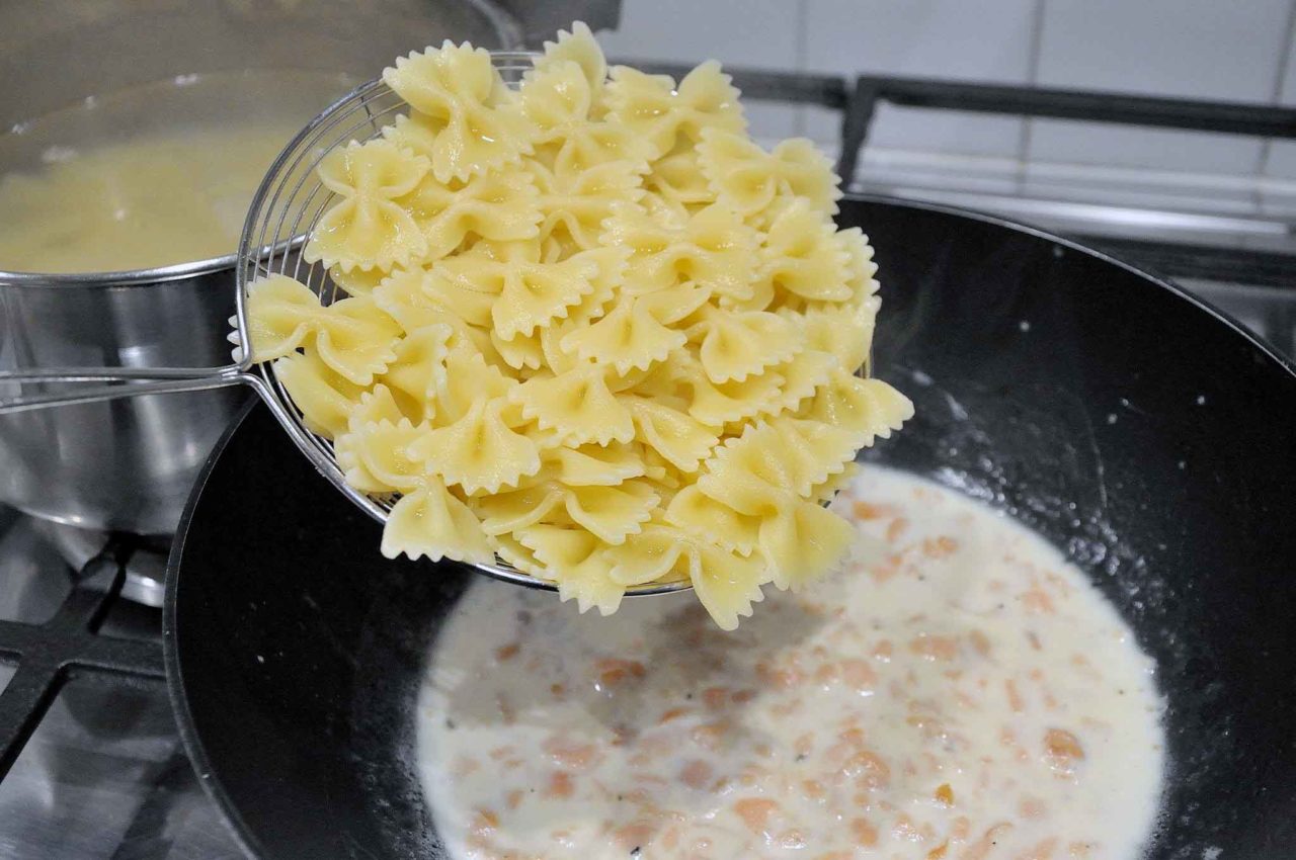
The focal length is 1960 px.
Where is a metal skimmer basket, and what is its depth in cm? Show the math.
Location: (278, 253)
Endpoints: (253, 389), (376, 84)
Apparent span = sqrt((376 - 253)**2 + (389 - 84)**2) = 329 px
Actual span ~ 9.8 cm
Distance from the camera = focal length * actual span / apparent span = 1960 * 9.8 / 329 = 58.4 cm
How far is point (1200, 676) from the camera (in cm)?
60.9
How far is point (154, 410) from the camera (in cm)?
57.9
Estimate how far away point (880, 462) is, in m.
0.704
